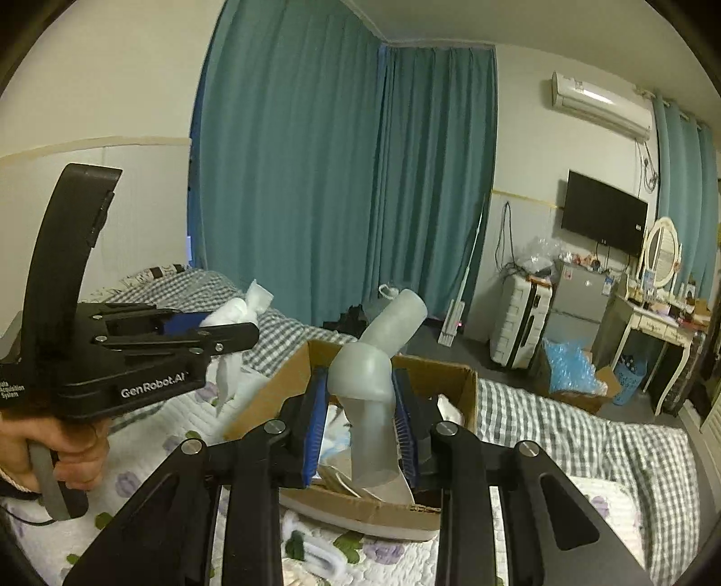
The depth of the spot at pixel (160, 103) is 54.6 centimetres.
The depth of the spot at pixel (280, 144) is 115.7 centimetres.
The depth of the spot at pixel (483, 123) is 163.5 centimetres.
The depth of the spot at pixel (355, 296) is 228.4 centimetres.
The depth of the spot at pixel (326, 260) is 178.6 centimetres.
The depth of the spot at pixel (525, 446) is 6.3 centimetres.
